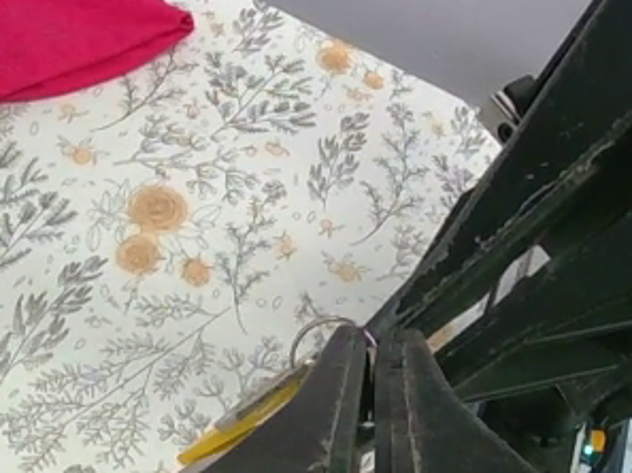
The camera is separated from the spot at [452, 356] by 15.2 cm.
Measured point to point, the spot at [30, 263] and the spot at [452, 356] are 43.6 cm apart.
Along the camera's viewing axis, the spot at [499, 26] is 72.8 cm out.
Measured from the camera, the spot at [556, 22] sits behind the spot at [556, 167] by 55.8 cm.
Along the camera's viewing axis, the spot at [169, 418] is 50.3 cm out.
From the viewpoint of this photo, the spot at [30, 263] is 53.8 cm away.
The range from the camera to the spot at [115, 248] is 55.9 cm.
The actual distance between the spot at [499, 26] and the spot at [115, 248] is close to 39.1 cm.
